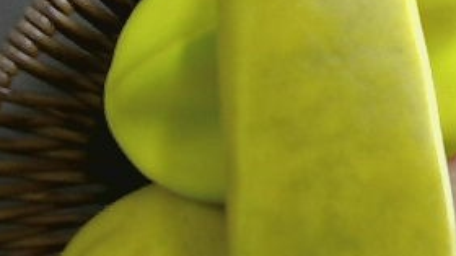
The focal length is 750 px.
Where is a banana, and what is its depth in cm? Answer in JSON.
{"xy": [339, 204], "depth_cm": 10.9}
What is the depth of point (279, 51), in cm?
11.5
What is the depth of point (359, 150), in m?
0.110
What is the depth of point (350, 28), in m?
0.115
